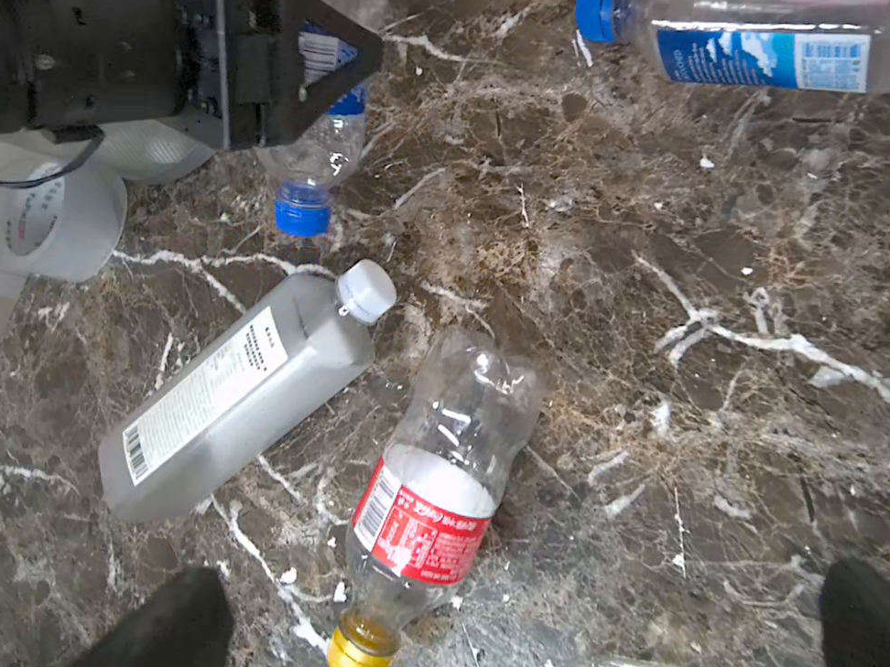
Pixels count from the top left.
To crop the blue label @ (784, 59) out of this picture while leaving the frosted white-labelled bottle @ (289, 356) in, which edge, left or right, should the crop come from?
Right.

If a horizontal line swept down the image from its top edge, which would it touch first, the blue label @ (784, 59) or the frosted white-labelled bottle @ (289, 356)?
The blue label.

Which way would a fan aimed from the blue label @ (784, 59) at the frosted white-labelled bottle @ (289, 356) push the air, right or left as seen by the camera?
Left.

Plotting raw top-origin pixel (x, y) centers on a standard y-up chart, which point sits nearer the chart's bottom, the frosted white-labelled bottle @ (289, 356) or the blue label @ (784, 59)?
The blue label.

